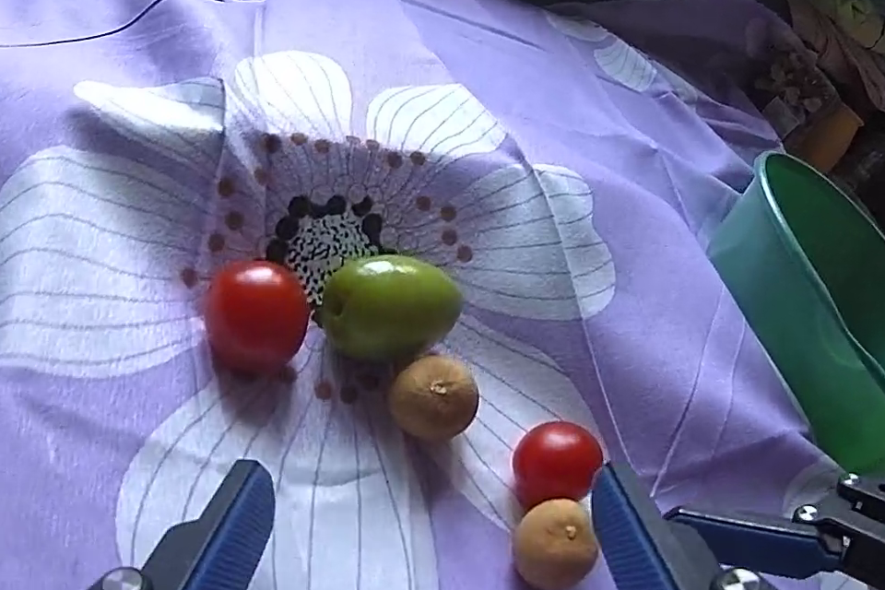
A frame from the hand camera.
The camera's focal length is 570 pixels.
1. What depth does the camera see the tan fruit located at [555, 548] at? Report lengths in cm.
14.5cm
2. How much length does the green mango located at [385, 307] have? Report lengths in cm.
4.5cm
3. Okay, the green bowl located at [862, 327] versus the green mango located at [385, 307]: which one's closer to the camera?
the green mango
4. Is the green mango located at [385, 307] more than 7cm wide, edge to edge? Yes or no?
no
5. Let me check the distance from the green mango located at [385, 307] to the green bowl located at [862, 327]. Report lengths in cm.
35.0cm
